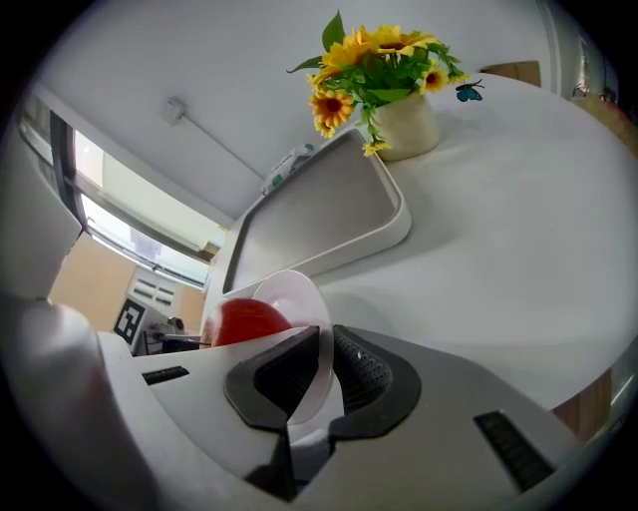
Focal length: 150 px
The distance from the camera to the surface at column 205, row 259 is 133.5 cm.
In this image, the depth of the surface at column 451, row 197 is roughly 12.1 cm.
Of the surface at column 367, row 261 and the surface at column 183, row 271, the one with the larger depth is the surface at column 183, row 271.
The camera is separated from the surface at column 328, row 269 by 17.5 cm.
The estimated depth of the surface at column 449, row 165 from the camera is 13.1 cm.
